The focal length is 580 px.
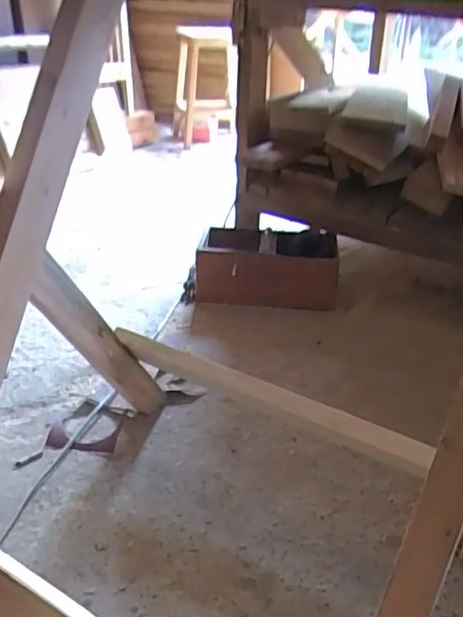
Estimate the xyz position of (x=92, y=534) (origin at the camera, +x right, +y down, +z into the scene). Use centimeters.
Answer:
(-19.1, 31.1, 79.1)

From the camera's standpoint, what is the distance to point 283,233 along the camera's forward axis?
147.6cm

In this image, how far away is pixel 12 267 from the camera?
0.64 m

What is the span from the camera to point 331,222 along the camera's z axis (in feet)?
4.75

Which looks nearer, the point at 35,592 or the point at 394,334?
the point at 35,592

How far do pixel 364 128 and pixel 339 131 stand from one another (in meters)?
0.08

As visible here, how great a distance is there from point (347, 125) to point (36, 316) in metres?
0.83

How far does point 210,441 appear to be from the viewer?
0.97m

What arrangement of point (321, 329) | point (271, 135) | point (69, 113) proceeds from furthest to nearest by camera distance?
point (271, 135) → point (321, 329) → point (69, 113)

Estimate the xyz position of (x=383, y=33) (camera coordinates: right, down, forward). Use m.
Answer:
(0.541, -0.978, 2.121)

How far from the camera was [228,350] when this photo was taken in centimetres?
123.8

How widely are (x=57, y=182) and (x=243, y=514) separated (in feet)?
1.69

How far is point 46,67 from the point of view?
0.64 m

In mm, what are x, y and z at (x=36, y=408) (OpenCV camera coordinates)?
(-350, 180, 1047)

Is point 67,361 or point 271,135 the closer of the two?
point 67,361

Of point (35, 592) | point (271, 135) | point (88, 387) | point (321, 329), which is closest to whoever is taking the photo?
point (35, 592)

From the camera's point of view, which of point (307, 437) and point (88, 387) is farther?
point (88, 387)

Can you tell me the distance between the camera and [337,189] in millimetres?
1577

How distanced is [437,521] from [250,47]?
4.607 ft

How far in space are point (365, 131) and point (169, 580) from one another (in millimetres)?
1070

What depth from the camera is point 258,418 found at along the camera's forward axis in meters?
1.03

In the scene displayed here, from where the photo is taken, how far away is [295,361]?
1.22 meters

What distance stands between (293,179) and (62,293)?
0.96 meters
